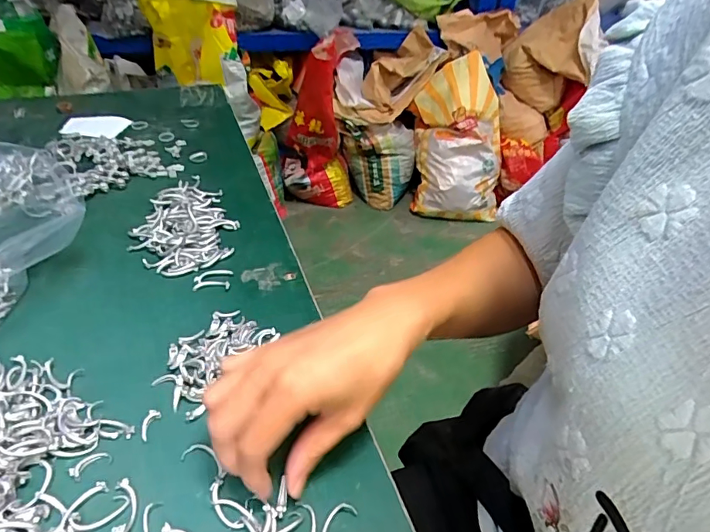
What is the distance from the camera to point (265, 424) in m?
0.235

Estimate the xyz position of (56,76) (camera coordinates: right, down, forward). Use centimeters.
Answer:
(-85.5, -54.4, 134.2)

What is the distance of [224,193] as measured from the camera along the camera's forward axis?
50.0cm

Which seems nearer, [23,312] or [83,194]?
[23,312]

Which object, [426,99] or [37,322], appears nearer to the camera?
[37,322]

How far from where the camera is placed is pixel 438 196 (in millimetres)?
1818

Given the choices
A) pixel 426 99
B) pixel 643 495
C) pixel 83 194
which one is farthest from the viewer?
pixel 426 99

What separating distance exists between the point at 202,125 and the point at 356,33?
1.329 metres

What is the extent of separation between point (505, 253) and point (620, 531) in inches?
8.17

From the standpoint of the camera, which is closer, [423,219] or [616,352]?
[616,352]

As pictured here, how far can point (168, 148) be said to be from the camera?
1.874ft

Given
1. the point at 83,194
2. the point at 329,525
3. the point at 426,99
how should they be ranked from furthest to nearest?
the point at 426,99, the point at 83,194, the point at 329,525

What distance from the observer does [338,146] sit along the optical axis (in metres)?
1.853

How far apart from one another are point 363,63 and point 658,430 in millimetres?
1907

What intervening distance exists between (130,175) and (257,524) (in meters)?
0.398

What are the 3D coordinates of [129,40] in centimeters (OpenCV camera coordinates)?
(-70.2, -70.2, 145.9)

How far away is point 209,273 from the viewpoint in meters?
0.406

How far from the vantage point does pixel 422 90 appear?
1.807 metres

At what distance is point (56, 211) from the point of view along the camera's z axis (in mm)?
455

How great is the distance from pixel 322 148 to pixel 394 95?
414 millimetres

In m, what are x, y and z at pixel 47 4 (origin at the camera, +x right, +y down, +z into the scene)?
(-0.933, -0.795, 1.422)

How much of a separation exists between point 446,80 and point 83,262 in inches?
62.51

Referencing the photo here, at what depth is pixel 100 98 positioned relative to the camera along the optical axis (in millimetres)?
650
